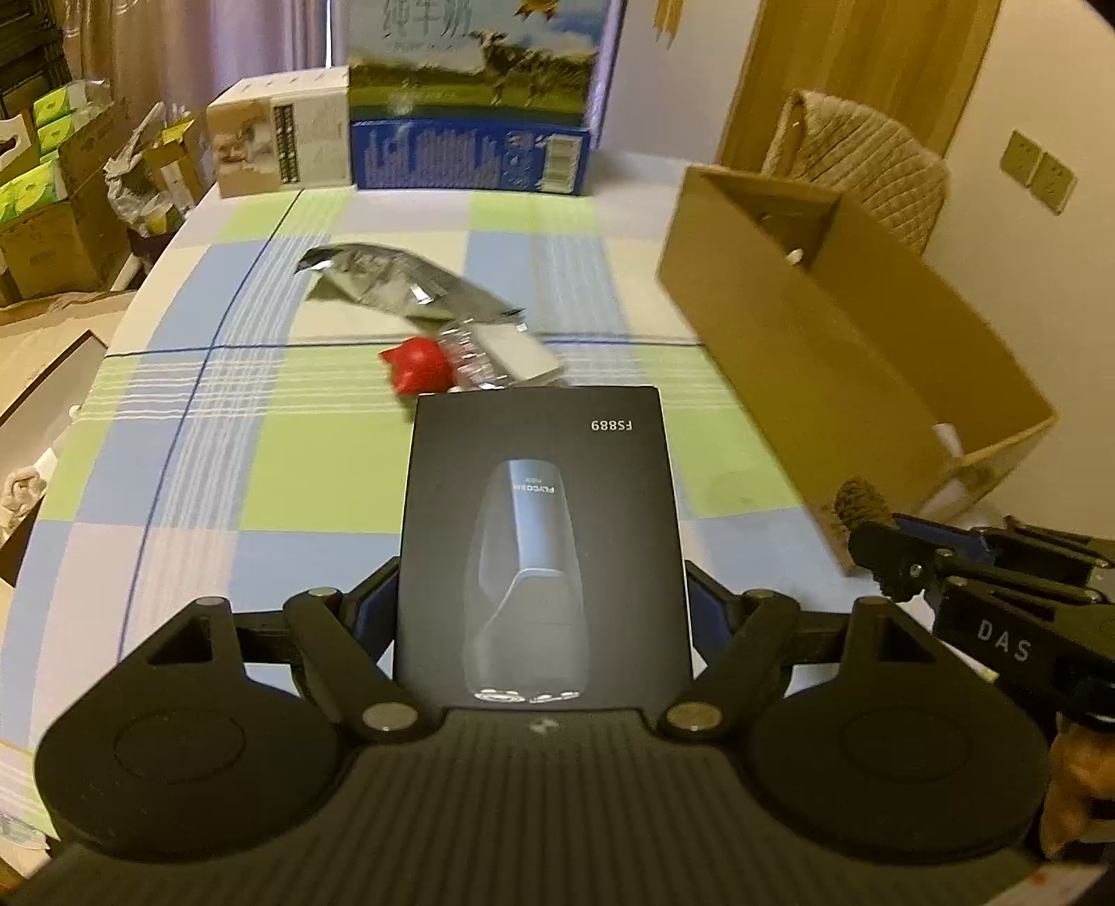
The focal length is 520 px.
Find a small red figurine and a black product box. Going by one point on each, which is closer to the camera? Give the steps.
Small red figurine: pixel (419, 366), depth: about 33.6 cm
Black product box: pixel (543, 573), depth: about 13.0 cm
Compare the depths: 13.0 < 33.6
Closer: black product box
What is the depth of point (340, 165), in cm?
52.7
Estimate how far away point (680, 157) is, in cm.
88.8
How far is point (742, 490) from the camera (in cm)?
35.1
